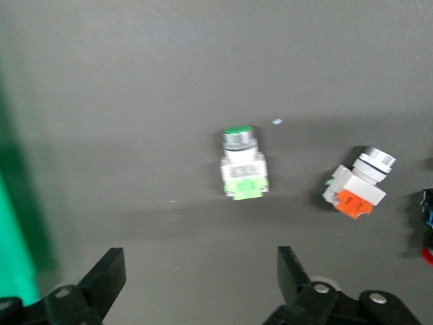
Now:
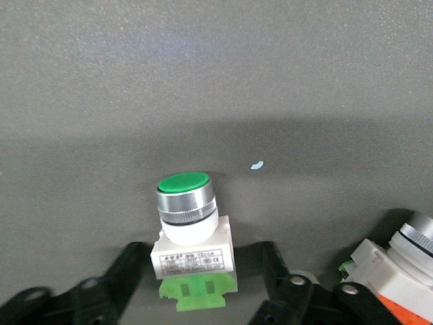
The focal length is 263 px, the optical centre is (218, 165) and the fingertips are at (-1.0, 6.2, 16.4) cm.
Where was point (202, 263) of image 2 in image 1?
[249, 171]
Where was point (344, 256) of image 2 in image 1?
[327, 176]
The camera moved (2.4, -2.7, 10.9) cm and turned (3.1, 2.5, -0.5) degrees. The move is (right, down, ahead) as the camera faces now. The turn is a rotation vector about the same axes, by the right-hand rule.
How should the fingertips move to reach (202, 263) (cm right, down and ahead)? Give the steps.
Match in image 1: (249, 171)
Lens distortion: small
With the camera's turn undone = (249, 171) rotated by (-3.1, -2.5, 0.5) degrees = (237, 185)
Shift in y = 185 - 263 = -78 px
Pixels from centre = 185 - 165 = 20 px
Depth = (focal length * move down - pixels from centre * move ahead) / shift = (263 * (-2.7) - 20 * 10.9) / (-78) = (-710.1 - 218) / (-78) = -928.1 / (-78) = 11.9 cm
Right of the camera = (x - centre x) * depth / focal length = (202 - 218) * 11.9 / 263 = -0.7 cm
Down from the camera = (y - centre y) * depth / focal length = (263 - 165) * 11.9 / 263 = 4.4 cm
From the fingertips = (right, down, depth) - fingertips = (-0.7, 4.4, 11.9) - (-1.0, 6.2, 16.4) = (0.3, -1.8, -4.5) cm
If I closed now, would that point be between the fingertips? no
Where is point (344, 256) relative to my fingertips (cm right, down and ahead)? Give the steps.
Match in image 1: (327, 176)
Lens distortion: small
With the camera's turn undone = (327, 176) rotated by (-3.1, -2.5, 0.5) degrees = (314, 191)
Shift in y = 191 - 256 = -65 px
Pixels from centre = 191 - 165 = 26 px
Depth = (focal length * move down - pixels from centre * move ahead) / shift = (263 * (-2.7) - 26 * 10.9) / (-65) = (-710.1 - 283.4) / (-65) = -993.5 / (-65) = 15.3 cm
Right of the camera = (x - centre x) * depth / focal length = (344 - 218) * 15.3 / 263 = 7.3 cm
Down from the camera = (y - centre y) * depth / focal length = (256 - 165) * 15.3 / 263 = 5.3 cm
From the fingertips = (right, down, depth) - fingertips = (7.3, 5.3, 15.3) - (-1.0, 6.2, 16.4) = (8.3, -0.9, -1.1) cm
If I closed now, would that point be between the fingertips? no
